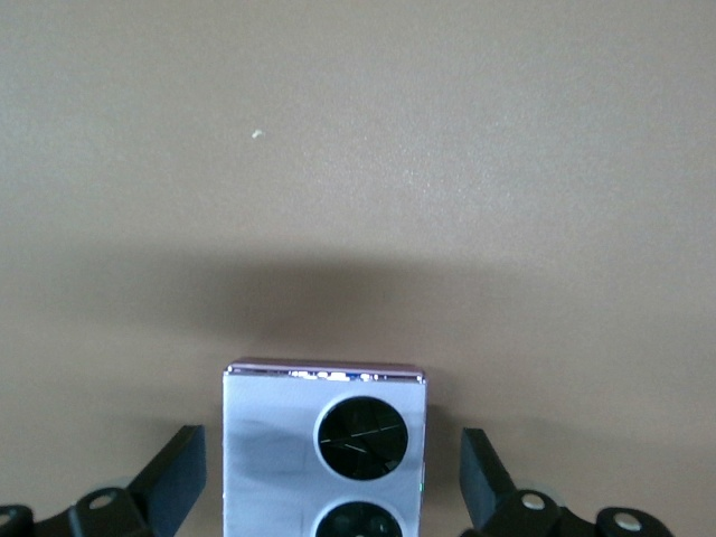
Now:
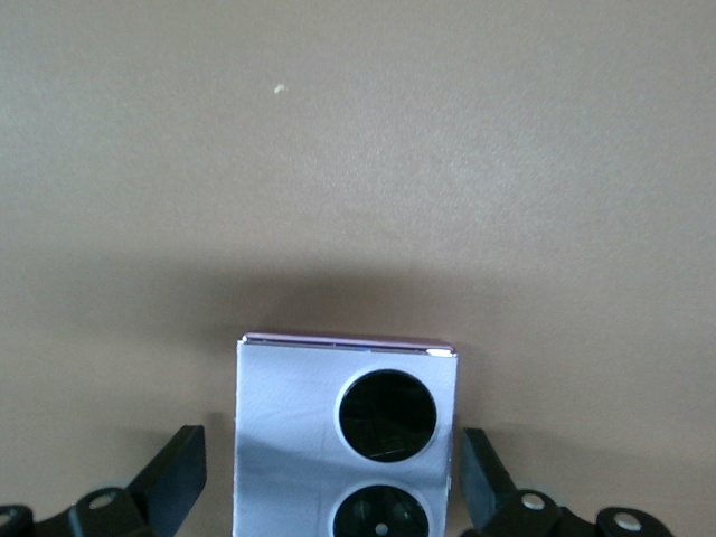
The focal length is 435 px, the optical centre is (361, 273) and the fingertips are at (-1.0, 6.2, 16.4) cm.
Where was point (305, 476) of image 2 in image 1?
[289, 493]
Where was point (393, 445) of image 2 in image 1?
[369, 464]
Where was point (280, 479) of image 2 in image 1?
[265, 497]
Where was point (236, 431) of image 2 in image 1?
[224, 452]
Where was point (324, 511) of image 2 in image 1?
[307, 525]
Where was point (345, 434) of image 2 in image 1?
[324, 455]
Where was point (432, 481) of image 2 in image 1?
[405, 497]
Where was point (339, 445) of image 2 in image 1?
[319, 466]
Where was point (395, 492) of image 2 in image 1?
[371, 508]
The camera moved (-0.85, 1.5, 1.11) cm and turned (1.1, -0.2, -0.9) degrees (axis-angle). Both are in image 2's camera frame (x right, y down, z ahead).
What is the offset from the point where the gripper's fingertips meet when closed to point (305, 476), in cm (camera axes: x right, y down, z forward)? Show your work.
Same point in image 1: (289, 493)
Lens distortion: small
Corrected for the turn = (289, 493) rotated by (-1.1, 0.2, 0.9) degrees = (286, 502)
Disparity in y = 502 - 476 = 26 px
Pixels from centre = 502 - 273 = 229 px
Depth = (focal length × move down - pixels from centre × move ahead) / disparity = (435 × 1.5 - 229 × 1.11) / 26 = (652.5 - 254.19) / 26 = 398.31 / 26 = 15.3 cm
Right of the camera = (x - centre x) × depth / focal length = (305 - 361) × 15.3 / 435 = -2.0 cm
Down from the camera = (y - centre y) × depth / focal length = (476 - 273) × 15.3 / 435 = 7.1 cm
Offset = (right, down, depth) - fingertips = (-2.0, 7.1, 15.3) - (-1.0, 6.2, 16.4) = (-1.0, 0.9, -1.1) cm
Between the fingers? yes
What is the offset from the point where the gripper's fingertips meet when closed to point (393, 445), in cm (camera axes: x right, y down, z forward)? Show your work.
Same point in image 1: (369, 464)
Lens distortion: small
Corrected for the turn = (369, 464) rotated by (-1.1, 0.2, 0.9) degrees = (368, 474)
Disparity in y = 474 - 445 = 29 px
Pixels from centre = 474 - 273 = 201 px
Depth = (focal length × move down - pixels from centre × move ahead) / disparity = (435 × 1.5 - 201 × 1.11) / 29 = (652.5 - 223.11) / 29 = 429.39 / 29 = 14.8 cm
Right of the camera = (x - centre x) × depth / focal length = (393 - 361) × 14.8 / 435 = 1.1 cm
Down from the camera = (y - centre y) × depth / focal length = (445 - 273) × 14.8 / 435 = 5.9 cm
Offset = (right, down, depth) - fingertips = (1.1, 5.9, 14.8) - (-1.0, 6.2, 16.4) = (2.1, -0.3, -1.6) cm
Between the fingers? maybe
